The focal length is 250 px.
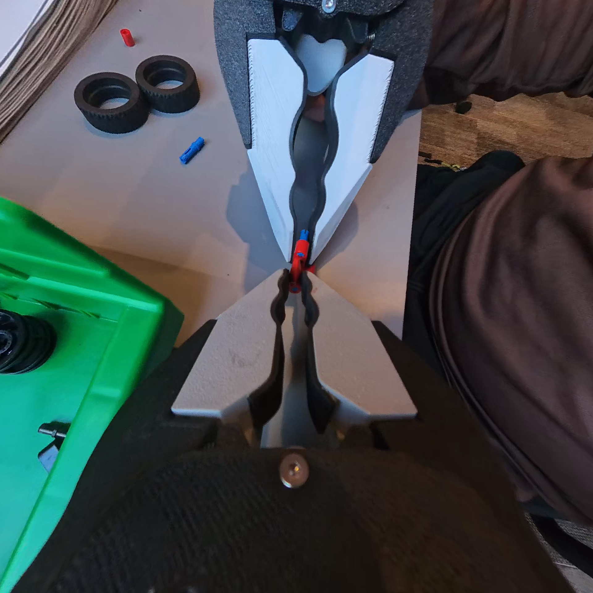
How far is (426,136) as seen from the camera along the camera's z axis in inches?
45.24

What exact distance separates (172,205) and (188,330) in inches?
3.47

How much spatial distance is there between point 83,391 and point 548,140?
76.37 inches

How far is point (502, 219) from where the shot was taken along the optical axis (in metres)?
0.235

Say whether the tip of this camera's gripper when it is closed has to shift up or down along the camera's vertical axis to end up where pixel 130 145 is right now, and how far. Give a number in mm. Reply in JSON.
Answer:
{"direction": "up", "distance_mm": 95}

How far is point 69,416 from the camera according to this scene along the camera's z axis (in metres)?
0.128

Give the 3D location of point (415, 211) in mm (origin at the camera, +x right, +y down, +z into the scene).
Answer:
(149, -107, 311)

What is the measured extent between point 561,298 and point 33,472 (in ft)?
1.091

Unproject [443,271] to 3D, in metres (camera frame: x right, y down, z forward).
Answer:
(0.159, -0.027, 0.268)

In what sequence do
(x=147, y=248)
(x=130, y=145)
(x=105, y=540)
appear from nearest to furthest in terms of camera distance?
(x=105, y=540) < (x=147, y=248) < (x=130, y=145)

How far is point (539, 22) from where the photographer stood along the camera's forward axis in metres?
0.194

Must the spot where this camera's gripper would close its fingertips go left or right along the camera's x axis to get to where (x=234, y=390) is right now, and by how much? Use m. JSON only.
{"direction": "left", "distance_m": 0.017}

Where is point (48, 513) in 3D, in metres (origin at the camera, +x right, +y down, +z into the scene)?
(-0.079, 0.069, 0.079)

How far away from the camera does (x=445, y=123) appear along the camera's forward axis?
1.188 m

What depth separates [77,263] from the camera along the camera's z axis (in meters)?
0.072

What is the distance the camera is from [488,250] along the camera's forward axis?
0.765 ft

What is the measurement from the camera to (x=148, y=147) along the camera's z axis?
0.182 m

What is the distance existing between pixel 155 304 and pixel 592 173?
12.25 inches

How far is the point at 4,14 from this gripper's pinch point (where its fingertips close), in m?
0.271

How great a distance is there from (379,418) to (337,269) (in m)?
0.119

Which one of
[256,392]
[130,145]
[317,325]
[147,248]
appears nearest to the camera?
[256,392]

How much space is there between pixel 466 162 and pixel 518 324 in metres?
1.280

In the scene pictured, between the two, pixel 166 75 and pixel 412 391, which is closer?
pixel 412 391

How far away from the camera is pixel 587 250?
0.172 metres

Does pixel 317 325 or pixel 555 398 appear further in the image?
pixel 555 398

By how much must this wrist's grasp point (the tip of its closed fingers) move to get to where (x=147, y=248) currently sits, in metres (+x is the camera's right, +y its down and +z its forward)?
(-0.096, -0.016, 0.008)

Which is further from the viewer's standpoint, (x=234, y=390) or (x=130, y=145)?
(x=130, y=145)
